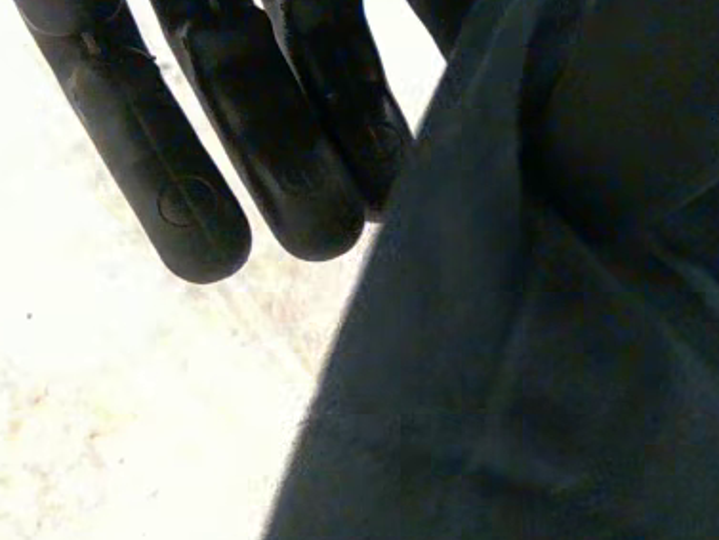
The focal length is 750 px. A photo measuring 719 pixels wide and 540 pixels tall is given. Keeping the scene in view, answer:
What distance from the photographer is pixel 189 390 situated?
25.36 inches

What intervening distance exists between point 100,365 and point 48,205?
0.449ft

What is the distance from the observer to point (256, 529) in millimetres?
650

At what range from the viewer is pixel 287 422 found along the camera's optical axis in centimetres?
67.1

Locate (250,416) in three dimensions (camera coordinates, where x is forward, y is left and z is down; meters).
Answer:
(0.661, 0.094, 0.128)

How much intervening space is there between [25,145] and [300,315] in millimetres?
268

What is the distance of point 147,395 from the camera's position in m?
0.631

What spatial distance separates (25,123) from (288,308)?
0.266 metres

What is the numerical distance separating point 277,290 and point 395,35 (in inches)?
11.47

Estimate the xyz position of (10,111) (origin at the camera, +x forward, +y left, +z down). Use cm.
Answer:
(62.0, 28.2, -12.8)

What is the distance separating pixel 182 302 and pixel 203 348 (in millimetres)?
43

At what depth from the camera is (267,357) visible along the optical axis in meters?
0.673

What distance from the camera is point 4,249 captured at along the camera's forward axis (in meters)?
0.606

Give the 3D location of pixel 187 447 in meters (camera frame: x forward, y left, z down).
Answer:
(0.638, 0.143, 0.149)

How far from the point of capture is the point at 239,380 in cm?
66.1

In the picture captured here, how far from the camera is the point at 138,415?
2.056 ft

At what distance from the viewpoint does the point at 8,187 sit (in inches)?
24.11
